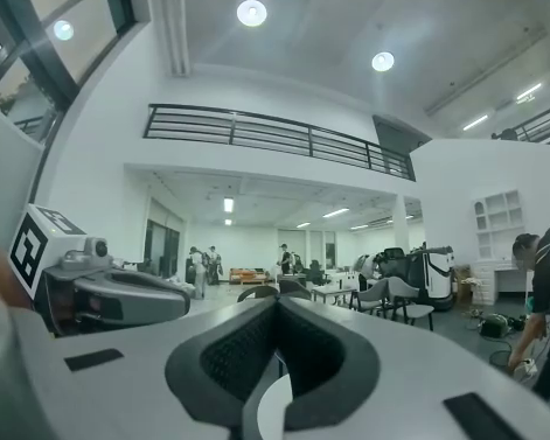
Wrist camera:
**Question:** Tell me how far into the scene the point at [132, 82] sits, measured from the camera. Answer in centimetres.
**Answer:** roughly 203.2 cm

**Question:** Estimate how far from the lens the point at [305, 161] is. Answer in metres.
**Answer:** roughly 3.240 m

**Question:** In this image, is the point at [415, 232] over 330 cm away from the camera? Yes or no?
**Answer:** yes

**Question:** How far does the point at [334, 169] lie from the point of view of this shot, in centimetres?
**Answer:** roughly 339.3 cm

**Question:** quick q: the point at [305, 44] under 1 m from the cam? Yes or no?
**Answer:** no

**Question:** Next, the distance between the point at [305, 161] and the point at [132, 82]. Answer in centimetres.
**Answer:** roughly 353.3 cm

